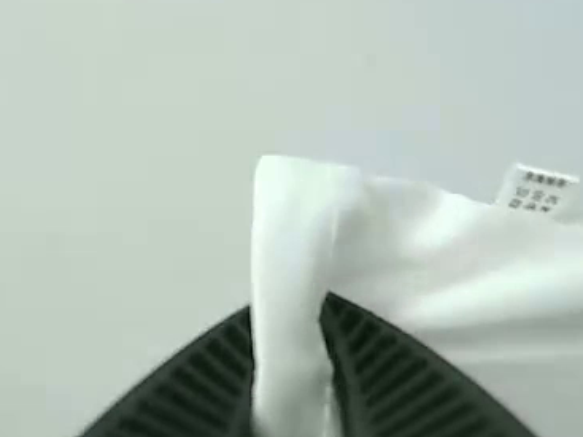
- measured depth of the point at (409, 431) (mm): 98
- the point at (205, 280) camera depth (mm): 548
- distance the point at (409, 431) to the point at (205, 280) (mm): 457
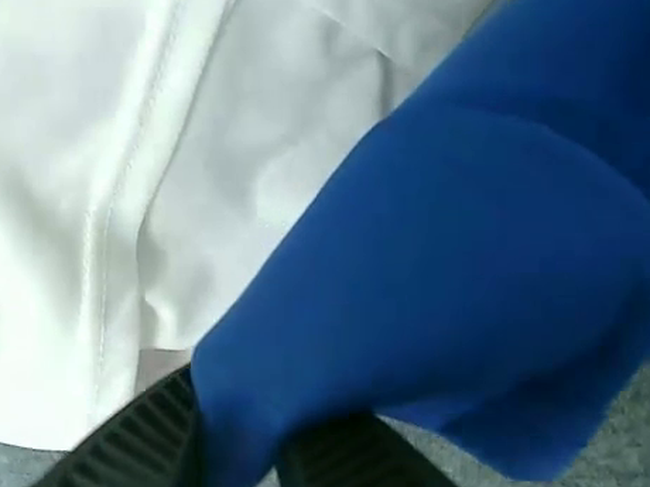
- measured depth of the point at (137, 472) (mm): 93
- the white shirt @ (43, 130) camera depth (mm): 163
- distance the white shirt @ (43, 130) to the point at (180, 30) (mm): 44
